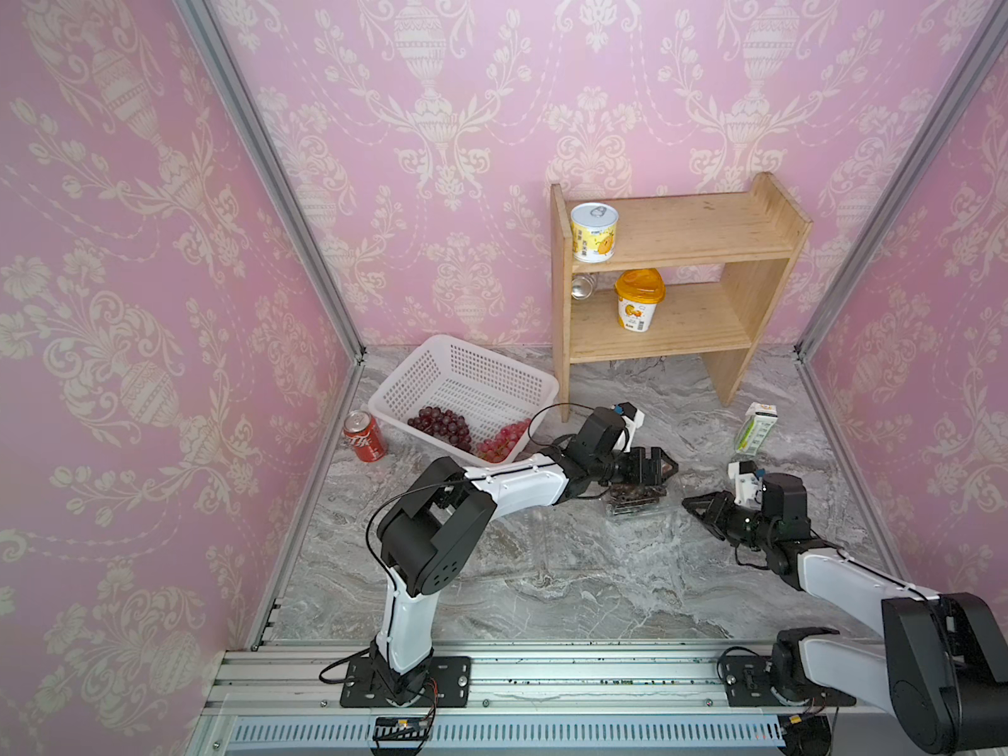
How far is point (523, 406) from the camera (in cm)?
109.7
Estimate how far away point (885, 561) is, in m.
0.899
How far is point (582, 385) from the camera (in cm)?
115.5
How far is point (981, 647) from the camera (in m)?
0.431
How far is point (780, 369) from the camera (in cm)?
119.7
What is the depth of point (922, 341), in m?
0.883
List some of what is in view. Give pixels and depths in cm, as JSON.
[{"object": "orange lid white cup", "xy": [639, 292], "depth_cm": 89.5}, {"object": "wooden two-tier shelf", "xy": [695, 277], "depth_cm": 109.5}, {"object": "aluminium rail frame", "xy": [663, 694], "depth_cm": 74.6}, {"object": "yellow white can on shelf", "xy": [593, 236], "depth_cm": 72.2}, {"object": "small glass jar on shelf", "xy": [583, 284], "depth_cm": 96.4}]
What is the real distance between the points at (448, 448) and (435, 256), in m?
0.443
